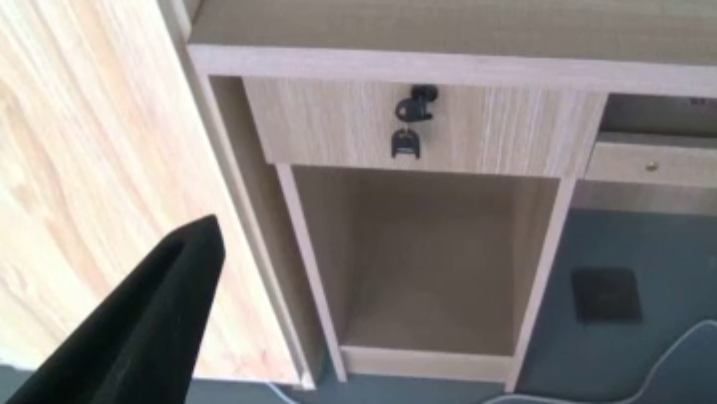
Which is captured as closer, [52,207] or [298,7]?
[298,7]

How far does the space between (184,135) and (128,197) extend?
0.389 feet

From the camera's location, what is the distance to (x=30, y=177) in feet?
2.14

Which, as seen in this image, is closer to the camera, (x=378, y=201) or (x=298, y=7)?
(x=298, y=7)

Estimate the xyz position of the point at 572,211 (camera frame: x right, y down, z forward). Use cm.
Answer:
(41.3, 1.9, 125.1)

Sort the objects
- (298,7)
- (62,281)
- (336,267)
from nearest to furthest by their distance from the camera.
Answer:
(298,7)
(62,281)
(336,267)

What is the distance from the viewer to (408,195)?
1130 mm

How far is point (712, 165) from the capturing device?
21.77 inches

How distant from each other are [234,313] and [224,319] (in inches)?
1.08

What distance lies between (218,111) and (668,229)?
3.145ft

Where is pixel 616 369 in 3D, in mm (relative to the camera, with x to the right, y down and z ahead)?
(427, 277, 1043)

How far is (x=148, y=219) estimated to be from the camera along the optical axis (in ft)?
2.25

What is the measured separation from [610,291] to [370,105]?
0.77m

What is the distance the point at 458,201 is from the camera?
3.684 feet

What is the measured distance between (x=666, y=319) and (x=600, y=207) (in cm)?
25.4

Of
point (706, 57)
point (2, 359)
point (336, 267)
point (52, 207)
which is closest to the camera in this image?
point (706, 57)

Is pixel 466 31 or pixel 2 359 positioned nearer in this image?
pixel 466 31

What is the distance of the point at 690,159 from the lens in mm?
553

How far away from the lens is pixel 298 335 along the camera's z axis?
885 millimetres

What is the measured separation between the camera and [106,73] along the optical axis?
53.8cm

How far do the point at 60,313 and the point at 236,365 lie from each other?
238mm

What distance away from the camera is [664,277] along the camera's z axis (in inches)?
45.00

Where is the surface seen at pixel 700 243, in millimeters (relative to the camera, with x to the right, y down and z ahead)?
(639, 76, 1184)
